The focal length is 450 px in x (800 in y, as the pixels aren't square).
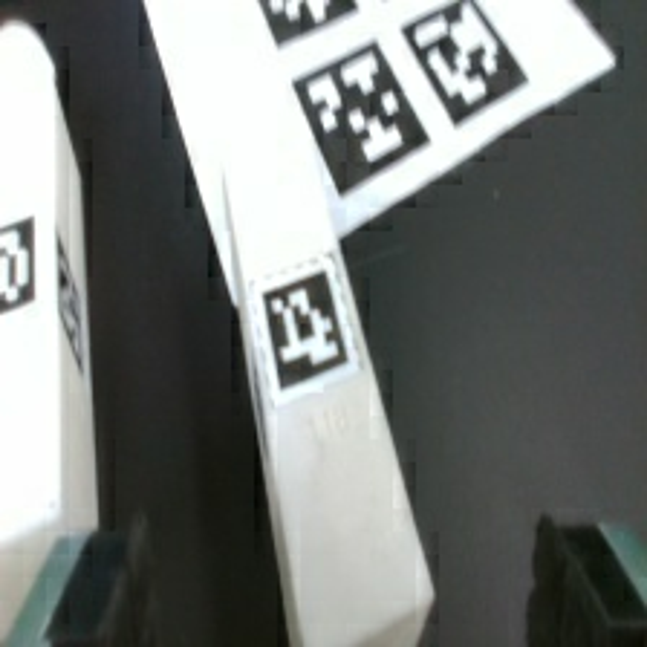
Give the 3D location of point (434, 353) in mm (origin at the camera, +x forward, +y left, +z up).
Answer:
(163, -38, -7)

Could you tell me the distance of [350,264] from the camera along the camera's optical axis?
0.579 feet

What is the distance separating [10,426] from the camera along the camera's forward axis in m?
0.111

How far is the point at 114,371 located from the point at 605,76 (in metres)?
0.236

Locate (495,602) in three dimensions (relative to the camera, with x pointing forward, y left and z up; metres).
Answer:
(0.133, -0.049, -0.046)

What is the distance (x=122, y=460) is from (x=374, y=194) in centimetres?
11.0

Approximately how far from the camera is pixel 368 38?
0.747ft

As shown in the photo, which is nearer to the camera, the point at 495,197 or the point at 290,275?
the point at 290,275

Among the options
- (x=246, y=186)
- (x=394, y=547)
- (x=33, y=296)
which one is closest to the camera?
(x=394, y=547)

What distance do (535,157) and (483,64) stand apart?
0.040 meters

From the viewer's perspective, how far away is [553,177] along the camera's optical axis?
20.0cm

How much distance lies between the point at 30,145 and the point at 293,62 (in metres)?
0.113

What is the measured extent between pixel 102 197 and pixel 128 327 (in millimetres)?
40

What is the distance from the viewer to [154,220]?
0.178 metres

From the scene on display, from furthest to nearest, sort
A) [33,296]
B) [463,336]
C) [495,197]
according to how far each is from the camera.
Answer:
[495,197] > [463,336] > [33,296]

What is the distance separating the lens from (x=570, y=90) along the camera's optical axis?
0.728 feet

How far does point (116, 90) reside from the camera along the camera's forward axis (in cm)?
20.5

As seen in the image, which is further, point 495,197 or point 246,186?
point 495,197

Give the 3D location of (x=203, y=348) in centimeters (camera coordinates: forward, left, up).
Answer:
(15.9, 4.3, -0.6)

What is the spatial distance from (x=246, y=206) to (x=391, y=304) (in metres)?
0.059

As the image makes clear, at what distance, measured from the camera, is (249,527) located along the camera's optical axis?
0.451ft

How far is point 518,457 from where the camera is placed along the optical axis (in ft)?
0.493

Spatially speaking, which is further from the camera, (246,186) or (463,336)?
(463,336)
